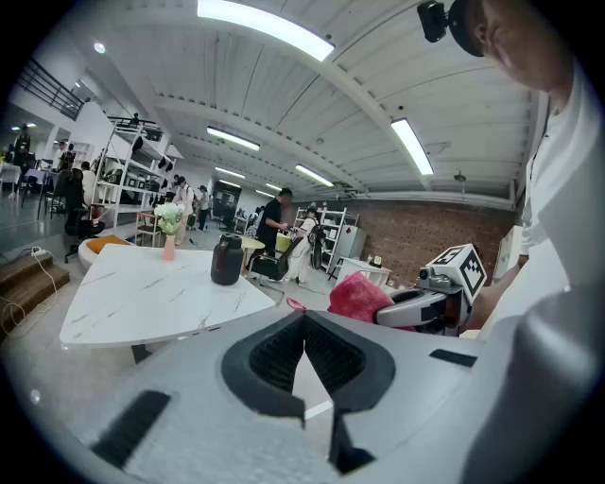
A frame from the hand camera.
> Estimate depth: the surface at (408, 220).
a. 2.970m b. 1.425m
a
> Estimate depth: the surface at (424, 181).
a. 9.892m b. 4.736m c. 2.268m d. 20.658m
c
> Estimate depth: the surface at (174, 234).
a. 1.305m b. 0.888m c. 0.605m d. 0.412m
c
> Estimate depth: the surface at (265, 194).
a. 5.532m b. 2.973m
a
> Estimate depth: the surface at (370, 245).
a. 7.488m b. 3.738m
b
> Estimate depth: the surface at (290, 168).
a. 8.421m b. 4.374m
b
